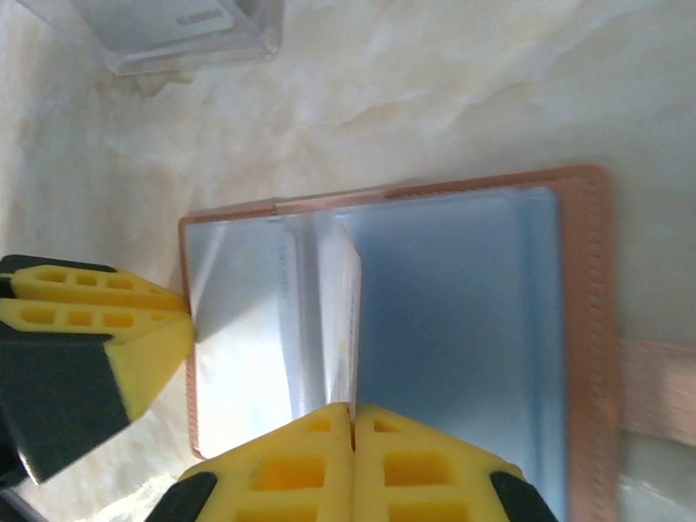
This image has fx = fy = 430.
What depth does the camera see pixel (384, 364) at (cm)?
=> Pixel (384, 364) sits 13 cm from the camera.
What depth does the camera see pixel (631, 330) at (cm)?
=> Pixel (631, 330) sits 10 cm from the camera.
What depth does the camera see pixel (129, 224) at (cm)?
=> Pixel (129, 224) sits 21 cm from the camera.
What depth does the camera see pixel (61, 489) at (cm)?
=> Pixel (61, 489) sits 27 cm from the camera.
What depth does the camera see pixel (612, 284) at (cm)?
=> Pixel (612, 284) sits 10 cm from the camera.
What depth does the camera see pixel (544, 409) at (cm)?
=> Pixel (544, 409) sits 11 cm from the camera.
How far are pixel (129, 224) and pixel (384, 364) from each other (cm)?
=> distance from pixel (129, 224) to pixel (384, 364) is roughly 15 cm
